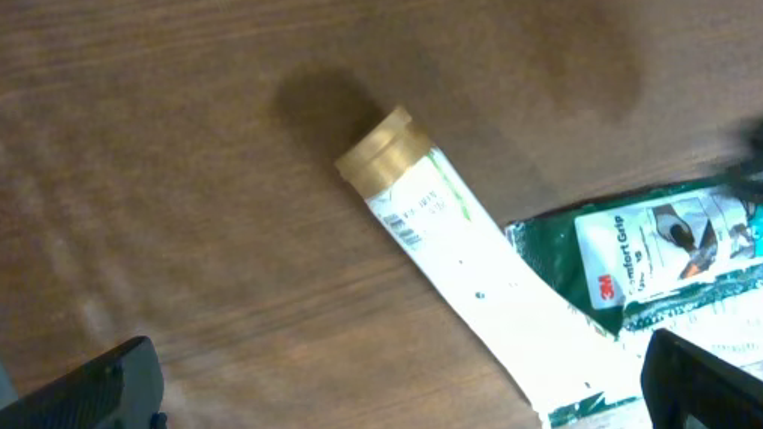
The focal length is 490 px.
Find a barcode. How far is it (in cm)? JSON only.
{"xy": [405, 234], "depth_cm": 25.2}
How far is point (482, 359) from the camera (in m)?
0.309
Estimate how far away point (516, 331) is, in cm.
27.0
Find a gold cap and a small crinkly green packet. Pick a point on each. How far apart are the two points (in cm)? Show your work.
Gold cap: pixel (395, 145), depth ≈ 23.8 cm
Small crinkly green packet: pixel (696, 262), depth ≈ 31.5 cm
Offset across the image ≈ 20.5 cm
Depth offset = 31.5 - 23.8 = 7.7 cm
Total distance = sqrt(offset across the image^2 + depth offset^2) = sqrt(20.5^2 + 7.7^2) = 21.9 cm
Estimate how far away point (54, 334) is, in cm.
26.6
